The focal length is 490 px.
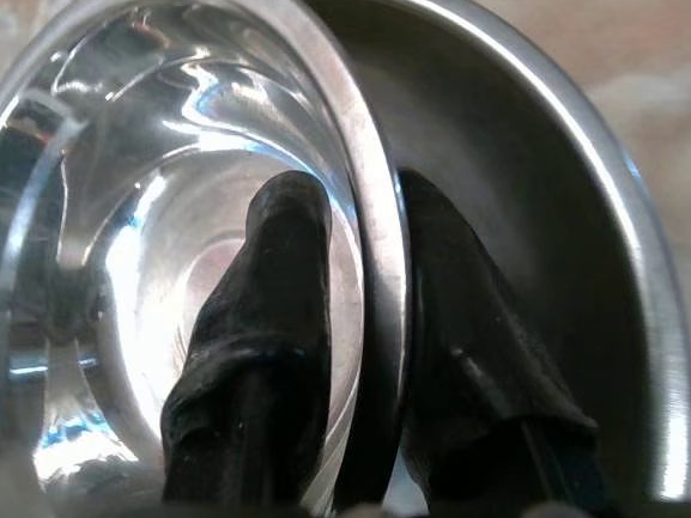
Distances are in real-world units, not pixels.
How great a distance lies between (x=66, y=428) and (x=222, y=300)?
11.2cm

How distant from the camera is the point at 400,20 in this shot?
105mm

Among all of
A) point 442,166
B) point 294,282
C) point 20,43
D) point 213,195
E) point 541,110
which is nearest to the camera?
point 294,282

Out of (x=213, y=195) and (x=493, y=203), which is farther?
(x=213, y=195)

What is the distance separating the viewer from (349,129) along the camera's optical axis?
0.069 metres

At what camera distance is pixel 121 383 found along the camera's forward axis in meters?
0.145

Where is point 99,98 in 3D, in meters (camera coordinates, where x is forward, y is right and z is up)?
(0.129, -0.068, 0.044)

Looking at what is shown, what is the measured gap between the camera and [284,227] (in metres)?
0.068

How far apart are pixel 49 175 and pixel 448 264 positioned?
0.130 meters

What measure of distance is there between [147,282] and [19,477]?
62 mm

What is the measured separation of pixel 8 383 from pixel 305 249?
4.93 inches

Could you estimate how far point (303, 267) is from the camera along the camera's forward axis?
0.063 metres

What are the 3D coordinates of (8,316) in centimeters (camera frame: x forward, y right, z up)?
(14.2, -10.2, -1.7)

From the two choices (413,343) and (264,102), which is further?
(264,102)

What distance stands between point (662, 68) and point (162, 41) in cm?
11.7

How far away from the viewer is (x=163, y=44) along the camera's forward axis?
11.4 centimetres

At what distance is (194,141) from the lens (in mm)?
135

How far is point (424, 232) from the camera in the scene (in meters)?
0.066

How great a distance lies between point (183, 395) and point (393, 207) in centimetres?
3.5

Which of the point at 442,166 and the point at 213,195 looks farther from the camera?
the point at 213,195

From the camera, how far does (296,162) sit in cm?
12.2

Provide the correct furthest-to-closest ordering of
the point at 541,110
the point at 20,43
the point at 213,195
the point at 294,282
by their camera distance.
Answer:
the point at 20,43
the point at 213,195
the point at 541,110
the point at 294,282

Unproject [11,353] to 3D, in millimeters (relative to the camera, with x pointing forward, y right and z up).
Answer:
(141, -101, -28)
